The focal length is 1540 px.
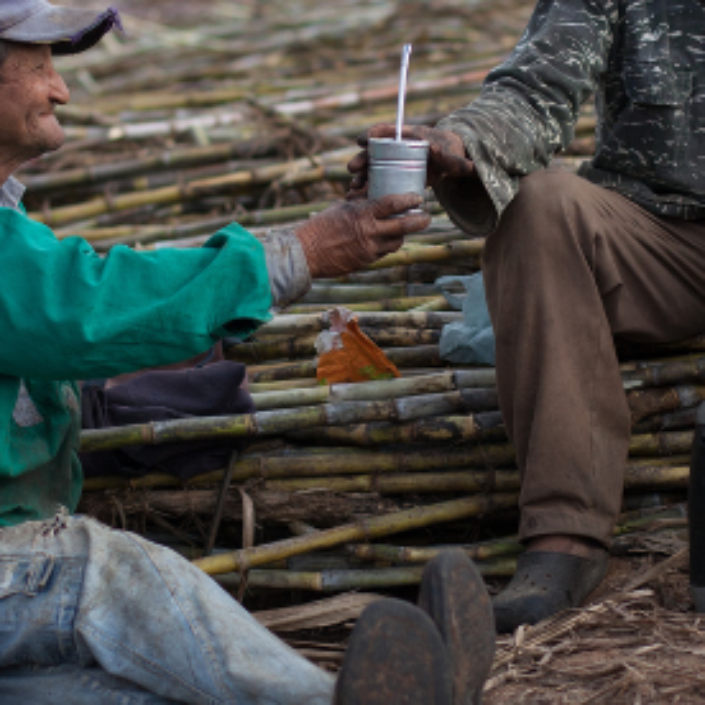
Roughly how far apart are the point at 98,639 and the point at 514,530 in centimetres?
125

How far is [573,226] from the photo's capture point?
302 centimetres

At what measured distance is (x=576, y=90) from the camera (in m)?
3.25

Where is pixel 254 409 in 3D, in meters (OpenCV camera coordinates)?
(-0.21, 0.12, 3.28)

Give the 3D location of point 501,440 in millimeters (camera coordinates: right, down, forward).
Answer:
(322, 189, 3315)

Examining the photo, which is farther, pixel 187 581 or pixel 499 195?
pixel 499 195

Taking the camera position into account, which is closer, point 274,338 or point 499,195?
point 499,195

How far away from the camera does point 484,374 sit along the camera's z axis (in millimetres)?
3303

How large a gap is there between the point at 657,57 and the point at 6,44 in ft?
4.70

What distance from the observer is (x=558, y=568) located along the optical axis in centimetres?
298

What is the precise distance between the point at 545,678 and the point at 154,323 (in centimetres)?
96

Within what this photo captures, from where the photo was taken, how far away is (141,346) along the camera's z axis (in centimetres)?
241

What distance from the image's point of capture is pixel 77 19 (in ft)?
8.79

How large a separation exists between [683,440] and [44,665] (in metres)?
1.48

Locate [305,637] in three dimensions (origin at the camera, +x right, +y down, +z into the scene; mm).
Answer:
(-93, 562, 3073)

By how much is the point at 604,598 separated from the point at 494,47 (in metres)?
3.68

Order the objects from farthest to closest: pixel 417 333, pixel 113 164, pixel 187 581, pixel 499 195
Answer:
pixel 113 164, pixel 417 333, pixel 499 195, pixel 187 581

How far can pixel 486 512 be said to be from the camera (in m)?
3.31

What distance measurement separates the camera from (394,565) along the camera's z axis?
3.18 meters

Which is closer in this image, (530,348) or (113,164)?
(530,348)

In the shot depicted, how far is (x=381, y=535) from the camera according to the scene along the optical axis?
3241 millimetres

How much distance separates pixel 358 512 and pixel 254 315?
89cm

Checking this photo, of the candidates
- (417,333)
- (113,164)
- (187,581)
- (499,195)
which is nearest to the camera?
(187,581)
